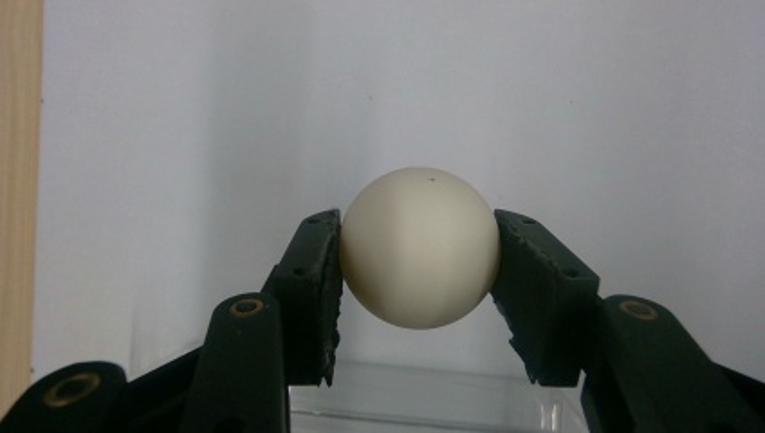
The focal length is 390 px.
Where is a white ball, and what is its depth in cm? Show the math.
Location: (417, 231)
Edges: (419, 168), (419, 327)
Span in the image = 327 - 168 = 159 px
Real span ≈ 3.4 cm
Distance = focal length · real span / span in the image = 390 · 3.4 / 159 = 8.3 cm
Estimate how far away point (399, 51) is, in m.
0.255
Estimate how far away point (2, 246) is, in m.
0.324
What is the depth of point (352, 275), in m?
0.085
